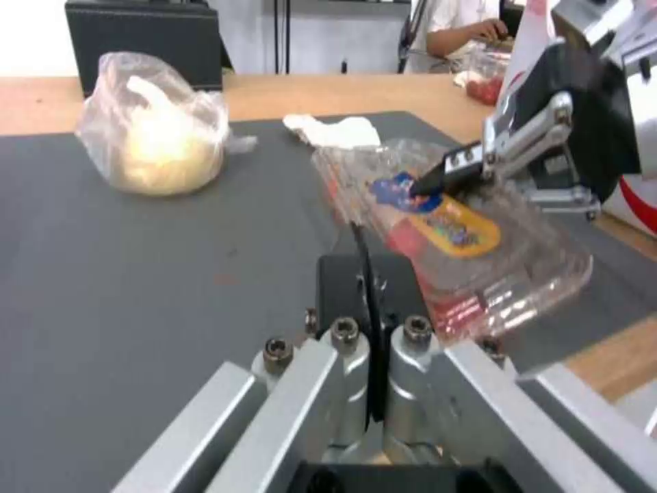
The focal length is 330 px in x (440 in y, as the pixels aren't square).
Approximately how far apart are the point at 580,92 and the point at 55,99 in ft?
1.995

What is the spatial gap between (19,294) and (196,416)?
0.208 meters

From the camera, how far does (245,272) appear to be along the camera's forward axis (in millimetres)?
231

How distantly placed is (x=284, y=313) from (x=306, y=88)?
0.503 meters

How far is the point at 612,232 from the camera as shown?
30.3 cm

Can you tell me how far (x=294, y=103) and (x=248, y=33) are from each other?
2562 millimetres

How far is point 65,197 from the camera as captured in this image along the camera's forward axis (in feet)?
0.928

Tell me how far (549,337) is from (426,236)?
89 mm

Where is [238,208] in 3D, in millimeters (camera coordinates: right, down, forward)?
(-77, -26, 289)

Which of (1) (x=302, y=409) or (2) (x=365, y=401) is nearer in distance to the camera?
(1) (x=302, y=409)

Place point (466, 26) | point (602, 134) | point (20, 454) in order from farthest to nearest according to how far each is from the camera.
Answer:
point (466, 26) > point (602, 134) > point (20, 454)

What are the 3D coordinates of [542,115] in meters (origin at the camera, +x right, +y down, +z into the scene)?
(0.124, -0.057, 0.190)

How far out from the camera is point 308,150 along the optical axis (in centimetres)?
38.8

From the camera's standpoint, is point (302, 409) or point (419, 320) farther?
point (419, 320)

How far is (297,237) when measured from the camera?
263 millimetres

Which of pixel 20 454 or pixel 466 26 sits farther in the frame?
pixel 466 26

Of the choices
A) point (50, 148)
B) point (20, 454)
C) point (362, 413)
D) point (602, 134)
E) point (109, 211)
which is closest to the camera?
point (362, 413)

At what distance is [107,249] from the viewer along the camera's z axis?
0.239m

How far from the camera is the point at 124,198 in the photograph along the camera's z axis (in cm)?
28.7

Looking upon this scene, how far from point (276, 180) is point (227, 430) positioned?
0.892ft

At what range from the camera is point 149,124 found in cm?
26.7

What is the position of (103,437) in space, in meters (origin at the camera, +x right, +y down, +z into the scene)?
(-0.099, 0.063, 0.146)

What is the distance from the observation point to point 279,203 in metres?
0.300
